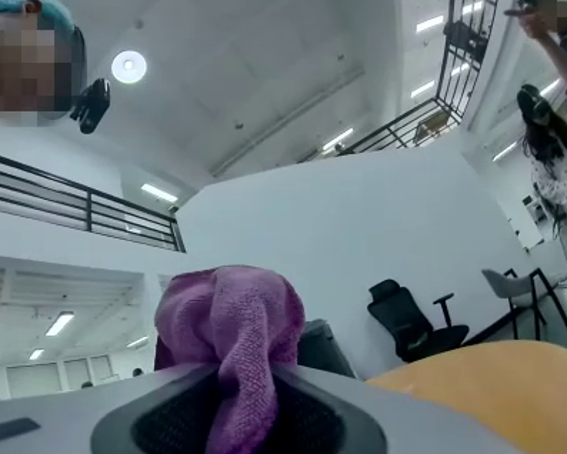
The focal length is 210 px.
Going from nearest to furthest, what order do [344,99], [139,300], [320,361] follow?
[320,361]
[139,300]
[344,99]

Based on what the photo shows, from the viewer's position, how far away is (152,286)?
2278 mm

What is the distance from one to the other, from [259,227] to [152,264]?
1532 millimetres

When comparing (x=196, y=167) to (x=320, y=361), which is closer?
(x=320, y=361)

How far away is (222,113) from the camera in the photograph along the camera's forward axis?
5.360 m

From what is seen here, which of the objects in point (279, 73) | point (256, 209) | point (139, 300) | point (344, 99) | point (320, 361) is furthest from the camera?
point (344, 99)

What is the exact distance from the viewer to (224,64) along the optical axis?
14.303 feet

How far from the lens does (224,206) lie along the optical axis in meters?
3.194

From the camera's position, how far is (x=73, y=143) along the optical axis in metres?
2.705

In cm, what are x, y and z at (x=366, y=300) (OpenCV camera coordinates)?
(92.7, 78.0, 225.0)

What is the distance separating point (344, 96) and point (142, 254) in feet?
23.457

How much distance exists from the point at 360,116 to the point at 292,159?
115.56 inches

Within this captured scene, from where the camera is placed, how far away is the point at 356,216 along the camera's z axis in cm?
257.7

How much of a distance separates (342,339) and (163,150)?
5.470 metres

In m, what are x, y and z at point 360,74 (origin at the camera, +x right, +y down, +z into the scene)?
(2.466, -4.643, 6.005)

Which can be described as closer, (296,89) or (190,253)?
(190,253)

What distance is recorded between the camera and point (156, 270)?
2465 mm

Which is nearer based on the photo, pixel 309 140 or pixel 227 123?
pixel 227 123

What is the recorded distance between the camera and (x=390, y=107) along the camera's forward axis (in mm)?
6509

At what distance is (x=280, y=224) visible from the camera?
2.814 meters

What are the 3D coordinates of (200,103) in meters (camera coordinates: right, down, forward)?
(-1.939, -3.150, 4.814)

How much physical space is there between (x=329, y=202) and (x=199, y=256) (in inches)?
80.23

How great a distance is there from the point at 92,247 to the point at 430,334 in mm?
3684
